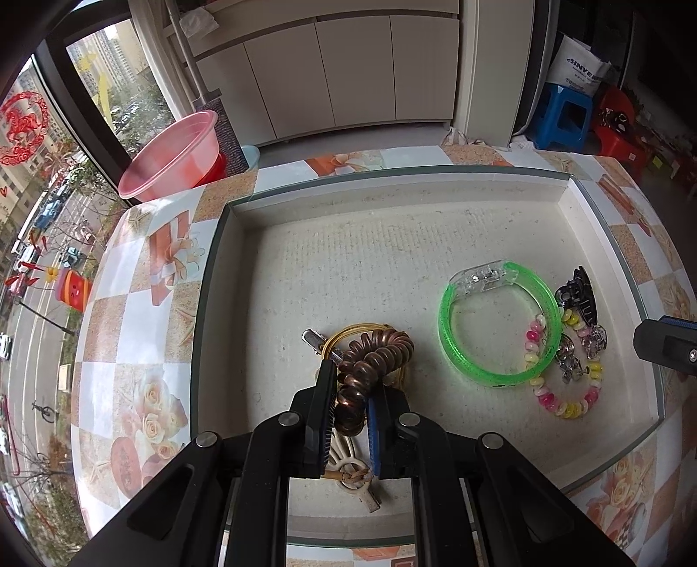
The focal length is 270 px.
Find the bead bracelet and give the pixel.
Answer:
(562, 403)

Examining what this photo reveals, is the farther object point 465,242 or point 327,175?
point 327,175

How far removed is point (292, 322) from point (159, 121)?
54.99 inches

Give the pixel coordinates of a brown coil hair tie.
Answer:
(370,362)

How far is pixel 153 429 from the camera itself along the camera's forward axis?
13.7cm

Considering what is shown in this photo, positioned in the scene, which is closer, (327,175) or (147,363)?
(147,363)

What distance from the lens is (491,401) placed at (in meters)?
0.13

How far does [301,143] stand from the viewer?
1.18 metres

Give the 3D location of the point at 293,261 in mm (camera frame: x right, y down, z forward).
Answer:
(-40, -26, 184)

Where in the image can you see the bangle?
(497, 331)

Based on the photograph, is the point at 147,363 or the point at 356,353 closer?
the point at 356,353

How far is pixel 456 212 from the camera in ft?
0.61

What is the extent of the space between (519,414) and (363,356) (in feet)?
0.32

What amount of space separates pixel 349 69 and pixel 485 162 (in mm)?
1024

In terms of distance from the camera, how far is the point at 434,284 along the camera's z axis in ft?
0.54

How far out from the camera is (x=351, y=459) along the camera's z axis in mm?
121

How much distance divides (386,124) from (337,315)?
1.37 metres

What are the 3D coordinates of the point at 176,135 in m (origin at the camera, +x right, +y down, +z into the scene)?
(-0.631, -0.585, 0.681)

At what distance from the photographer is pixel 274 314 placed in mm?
169

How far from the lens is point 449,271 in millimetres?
165
